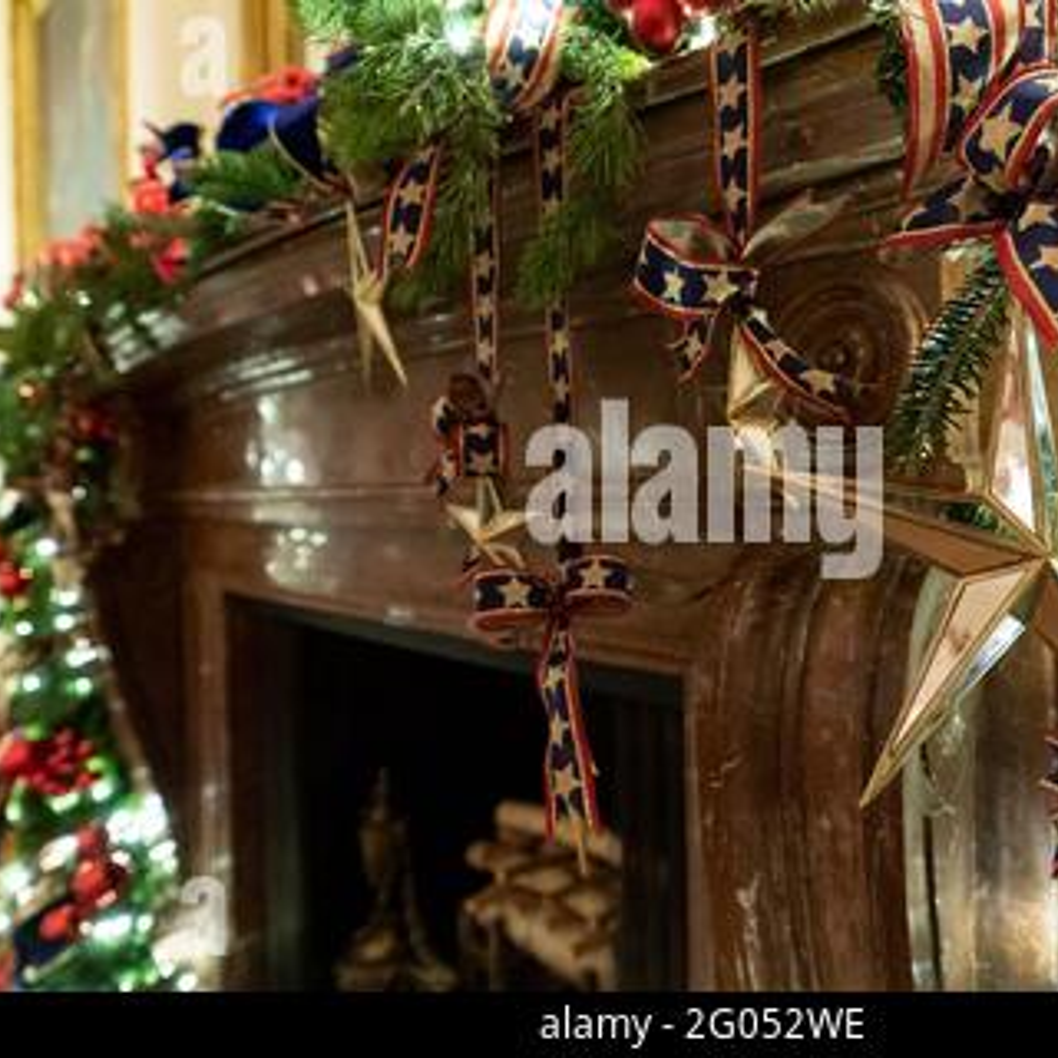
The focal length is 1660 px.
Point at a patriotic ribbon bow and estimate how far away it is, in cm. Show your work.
Location: (735, 256)
Edges: (715, 44), (752, 401)
Size in the image = √((752 - 715)² + (401 - 44)²) = 359 px
Real size ≈ 23.5 cm
Distance = focal length × real size / size in the image = 1660 × 23.5 / 359 = 108.7 cm
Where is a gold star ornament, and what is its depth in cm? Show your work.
Location: (1019, 560)
Edges: (871, 801), (1033, 332)
Size in the image = √((1033 - 871)² + (801 - 332)²) = 496 px
Real size ≈ 29.8 cm
Distance = focal length × real size / size in the image = 1660 × 29.8 / 496 = 99.7 cm
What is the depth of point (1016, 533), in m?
0.991
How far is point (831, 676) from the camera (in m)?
1.203
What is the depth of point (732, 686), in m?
1.250
